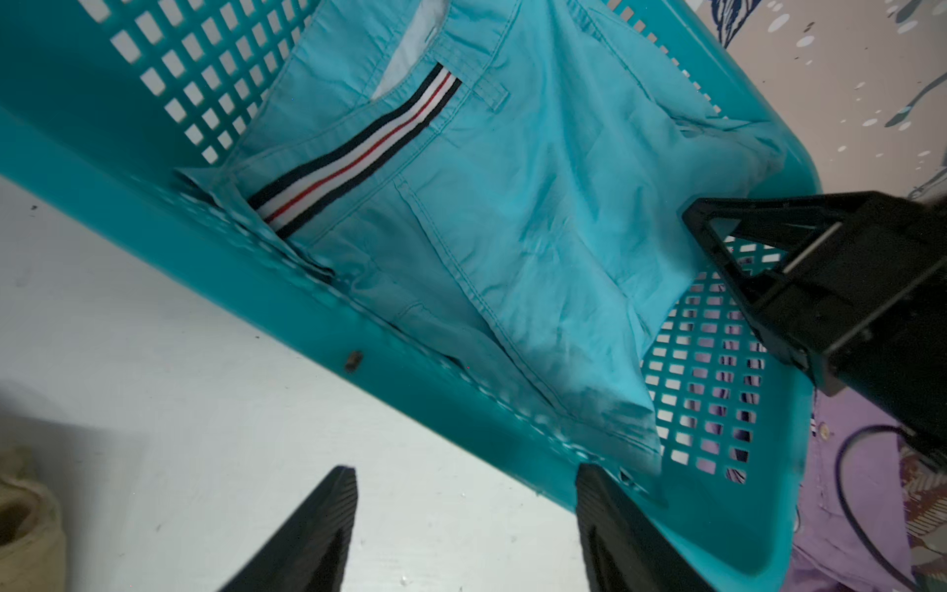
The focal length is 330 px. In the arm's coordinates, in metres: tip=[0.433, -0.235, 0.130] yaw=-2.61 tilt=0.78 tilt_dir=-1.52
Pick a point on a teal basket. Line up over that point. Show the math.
Teal basket: pixel (136, 83)
Spot straight below the gripper: (389, 419)
Offset right in the image: about -0.109 m
Offset up in the image: about 0.124 m
Image right, in the arm's axes = (cos(yaw), sin(yaw)) = (cos(-2.61), sin(-2.61)) = (-0.862, -0.507)
Image up, in the arm's axes = (-sin(yaw), cos(yaw)) = (0.507, -0.862)
Move = offset right * image right + offset up * image up = -0.109 * (-0.862, -0.507) + 0.124 * (0.507, -0.862) = (0.157, -0.052) m
New position = tip + move = (0.433, -0.235) + (0.157, -0.052) = (0.590, -0.287) m
Length of the move = sqrt(0.157^2 + (-0.052)^2) = 0.165 m
Already lined up (within 0.02 m)? 0.165 >= 0.02, so no
